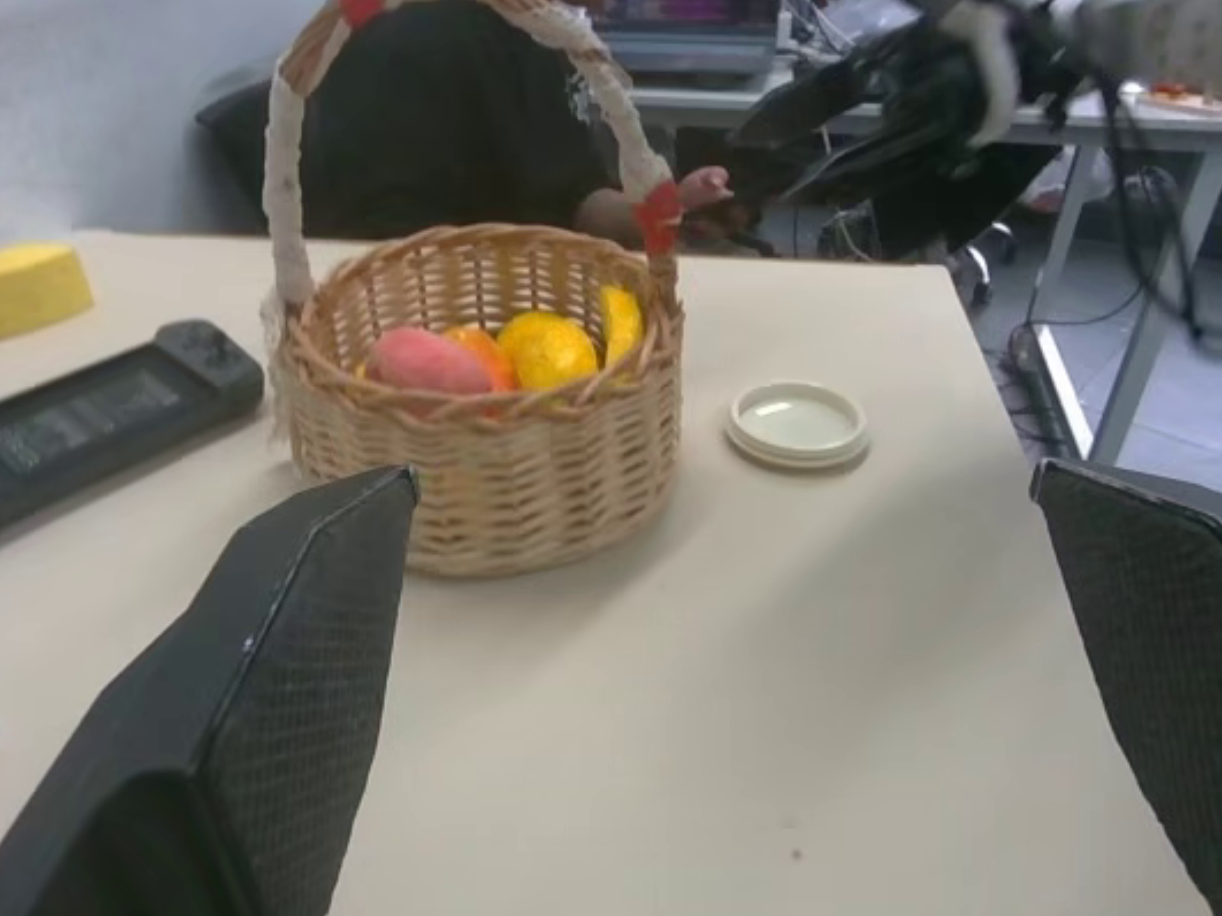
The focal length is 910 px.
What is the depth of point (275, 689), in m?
0.064
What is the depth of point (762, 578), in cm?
41.5
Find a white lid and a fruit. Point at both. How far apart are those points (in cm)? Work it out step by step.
White lid: pixel (804, 424), depth ≈ 53.2 cm
Fruit: pixel (472, 337), depth ≈ 48.2 cm
Gap in the image plane ≈ 19.1 cm
Depth gap = 53.2 − 48.2 = 5.0 cm
Distance = √(gap in the image plane² + depth gap²) = √(19.1² + 5.0²) = 19.7 cm
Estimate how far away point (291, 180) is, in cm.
37.3
